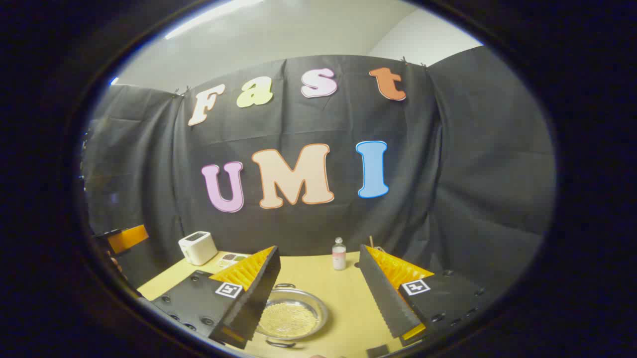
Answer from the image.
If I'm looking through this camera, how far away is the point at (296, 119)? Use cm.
About 71.5 centimetres.

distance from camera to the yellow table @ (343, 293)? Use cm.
About 45.9 centimetres.

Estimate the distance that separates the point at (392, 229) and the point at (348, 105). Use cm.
About 78.8 centimetres.

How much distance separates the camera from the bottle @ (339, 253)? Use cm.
About 62.5 centimetres.

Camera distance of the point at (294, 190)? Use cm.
About 75.0 centimetres.

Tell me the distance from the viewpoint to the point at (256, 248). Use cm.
About 77.5 centimetres.

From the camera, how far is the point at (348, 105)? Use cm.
About 70.6 centimetres.

